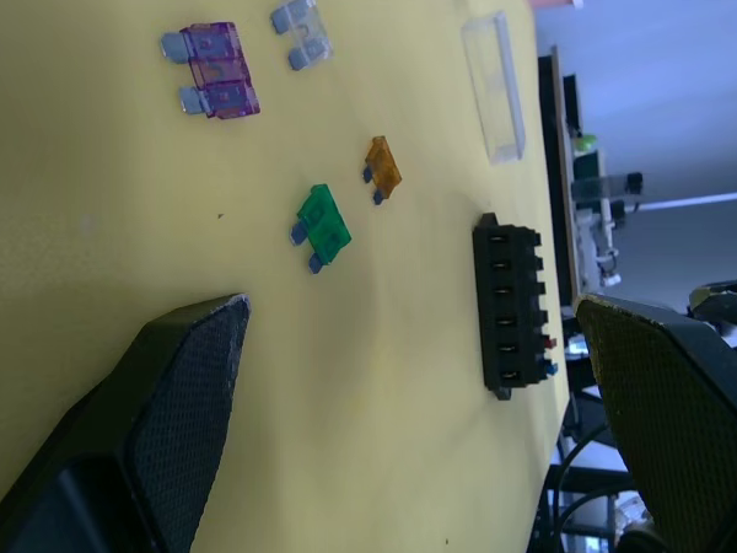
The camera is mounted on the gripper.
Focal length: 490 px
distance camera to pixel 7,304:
6.4 centimetres
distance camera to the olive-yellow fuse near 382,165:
16.7 centimetres
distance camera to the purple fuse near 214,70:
9.6 centimetres
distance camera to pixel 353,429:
13.6 centimetres
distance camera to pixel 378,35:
18.1 centimetres
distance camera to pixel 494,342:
27.1 centimetres
